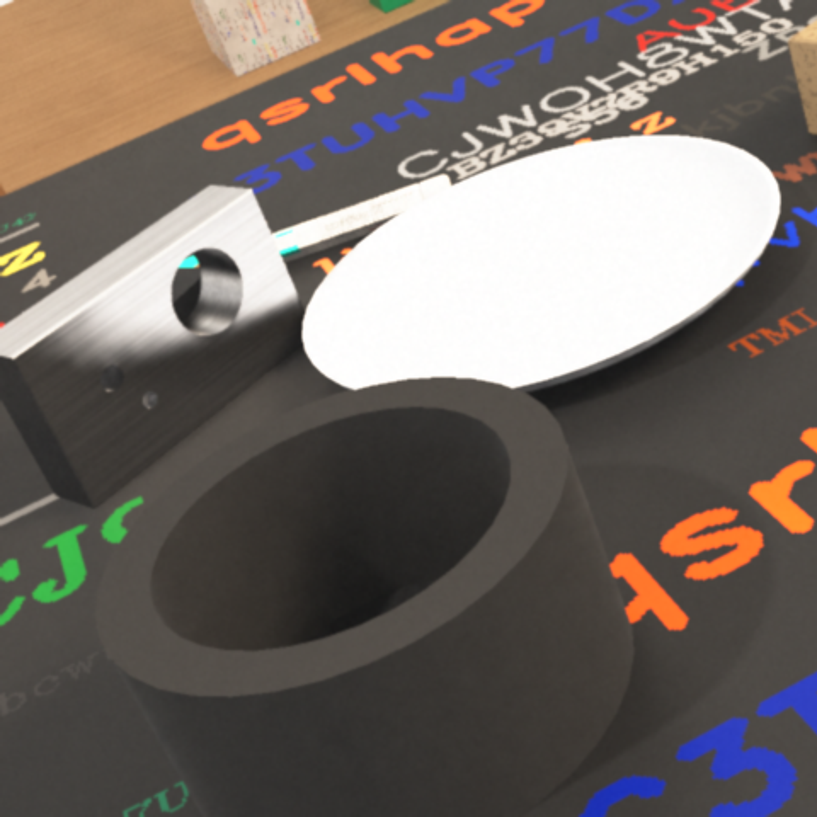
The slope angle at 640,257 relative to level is 0 deg.
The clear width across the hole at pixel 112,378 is 0.8 cm.
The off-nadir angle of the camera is 61 deg.
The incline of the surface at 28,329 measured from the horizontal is 0 deg.
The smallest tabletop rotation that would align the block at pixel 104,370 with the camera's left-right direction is 46 deg.
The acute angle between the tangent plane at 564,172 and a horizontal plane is 31 deg.
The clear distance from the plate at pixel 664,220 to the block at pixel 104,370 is 0.5 cm.
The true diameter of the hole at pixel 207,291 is 2.6 cm.
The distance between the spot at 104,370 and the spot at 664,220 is 17.0 cm.
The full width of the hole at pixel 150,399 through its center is 0.5 cm.
